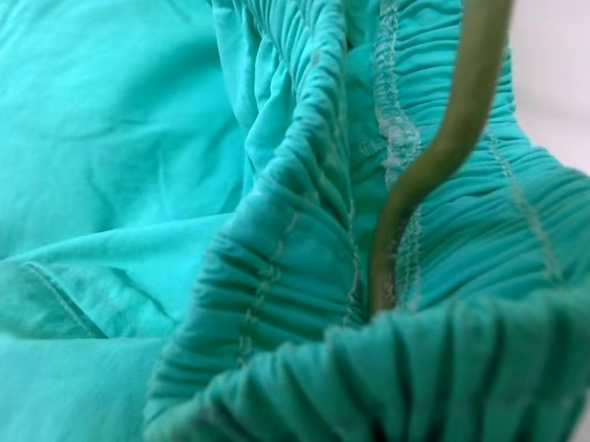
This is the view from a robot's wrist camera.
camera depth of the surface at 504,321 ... 8 cm
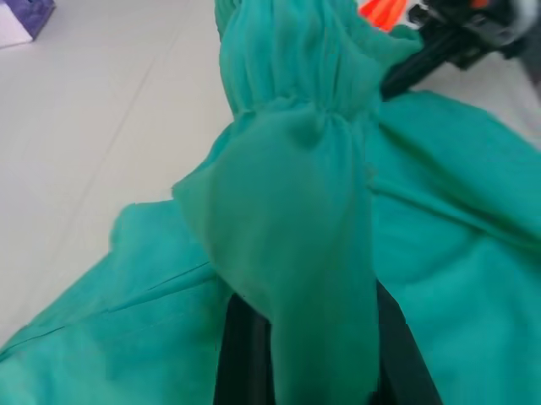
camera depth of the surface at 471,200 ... 19 cm
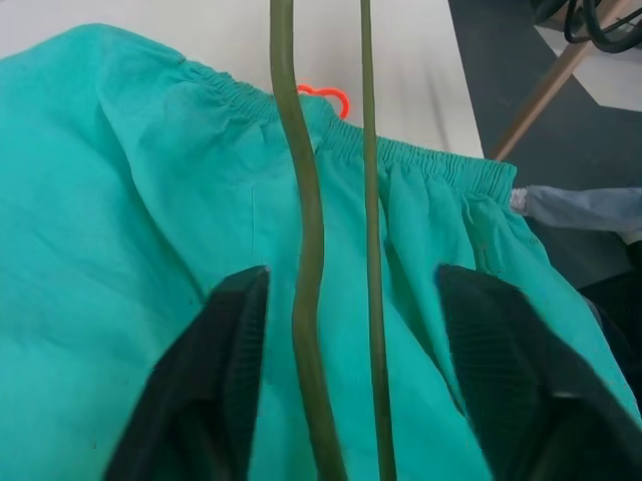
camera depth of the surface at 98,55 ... 21 cm
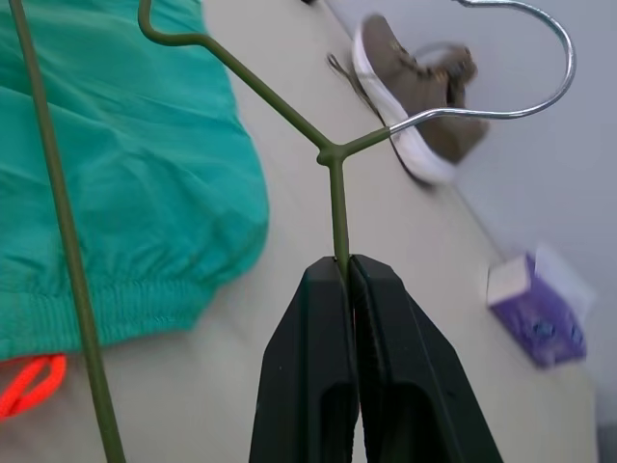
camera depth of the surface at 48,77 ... 21 cm
